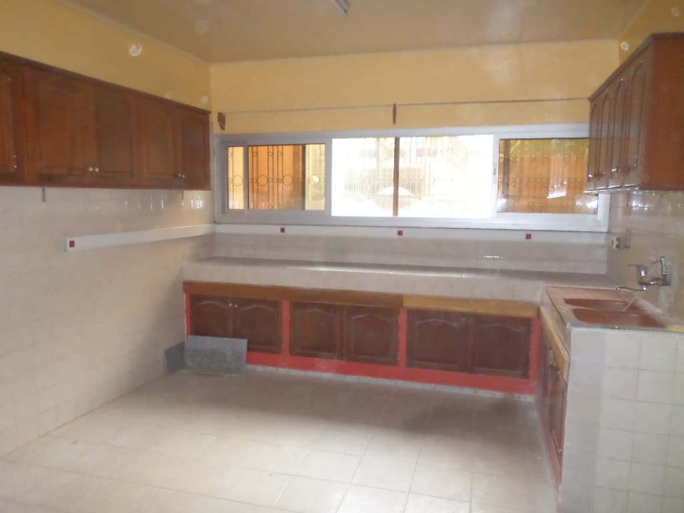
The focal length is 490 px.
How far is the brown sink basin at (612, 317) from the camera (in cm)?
254.6
